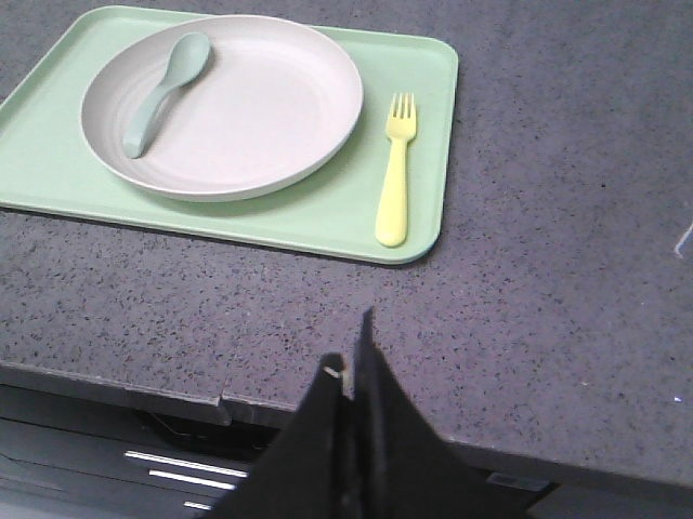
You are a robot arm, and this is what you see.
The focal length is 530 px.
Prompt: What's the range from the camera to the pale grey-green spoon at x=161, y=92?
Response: 45.1 centimeters

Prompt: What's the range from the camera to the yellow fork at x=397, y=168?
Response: 40.4 centimeters

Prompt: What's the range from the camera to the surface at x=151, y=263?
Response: 36.7 centimeters

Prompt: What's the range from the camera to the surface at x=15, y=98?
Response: 46.0 centimeters

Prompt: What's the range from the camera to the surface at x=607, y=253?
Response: 36.7 centimeters

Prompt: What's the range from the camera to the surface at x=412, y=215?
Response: 38.7 centimeters

